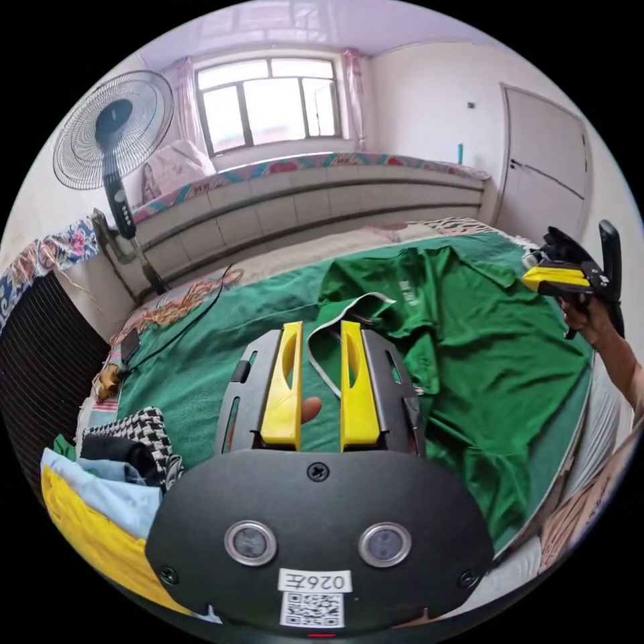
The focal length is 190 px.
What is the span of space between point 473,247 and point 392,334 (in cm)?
67.8

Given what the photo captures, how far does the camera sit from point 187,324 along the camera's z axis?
44.6 centimetres

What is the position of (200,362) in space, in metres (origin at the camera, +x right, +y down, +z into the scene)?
(-0.294, 0.083, 0.389)

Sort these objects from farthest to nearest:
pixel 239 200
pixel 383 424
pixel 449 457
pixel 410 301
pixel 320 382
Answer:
pixel 239 200 → pixel 410 301 → pixel 320 382 → pixel 449 457 → pixel 383 424

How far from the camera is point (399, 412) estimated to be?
0.230 feet

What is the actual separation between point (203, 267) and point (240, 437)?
1267 mm

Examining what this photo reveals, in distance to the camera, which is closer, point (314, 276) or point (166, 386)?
point (166, 386)

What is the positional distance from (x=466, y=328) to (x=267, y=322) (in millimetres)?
470

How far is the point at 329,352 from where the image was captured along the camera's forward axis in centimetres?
35.3

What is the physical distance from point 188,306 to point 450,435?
723 mm

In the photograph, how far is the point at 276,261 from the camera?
65.4cm

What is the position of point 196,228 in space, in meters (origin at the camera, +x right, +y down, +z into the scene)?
(-0.722, -0.559, 0.837)

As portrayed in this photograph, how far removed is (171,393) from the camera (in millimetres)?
330

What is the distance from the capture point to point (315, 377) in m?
0.331

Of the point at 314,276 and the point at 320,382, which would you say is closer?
the point at 320,382

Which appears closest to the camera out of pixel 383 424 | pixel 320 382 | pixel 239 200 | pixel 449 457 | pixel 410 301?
pixel 383 424

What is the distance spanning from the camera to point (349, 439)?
2.46 inches

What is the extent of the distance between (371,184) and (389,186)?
182mm

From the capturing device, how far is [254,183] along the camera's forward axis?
82.4 cm

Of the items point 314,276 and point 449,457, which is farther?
point 314,276

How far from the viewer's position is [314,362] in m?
0.344

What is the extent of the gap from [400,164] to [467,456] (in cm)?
171.6

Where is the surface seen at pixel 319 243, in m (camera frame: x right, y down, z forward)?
(-0.018, -0.345, 0.730)
